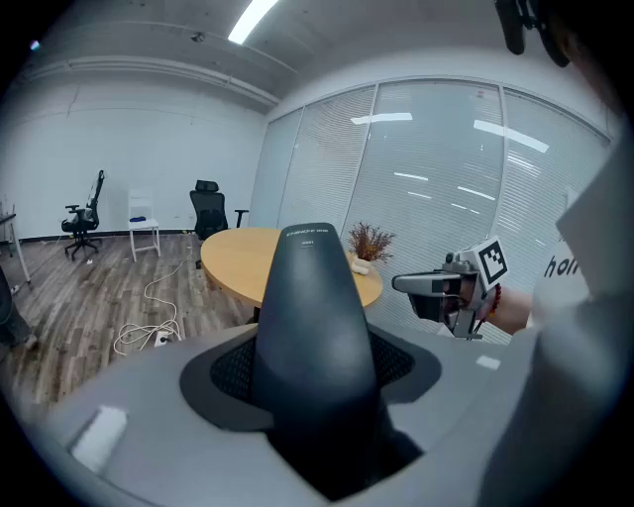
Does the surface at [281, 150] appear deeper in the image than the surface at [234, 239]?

Yep

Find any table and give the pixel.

[239, 258]

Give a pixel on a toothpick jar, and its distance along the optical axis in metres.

There isn't a toothpick jar in this view.

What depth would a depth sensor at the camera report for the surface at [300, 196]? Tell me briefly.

Around 1.76 meters.

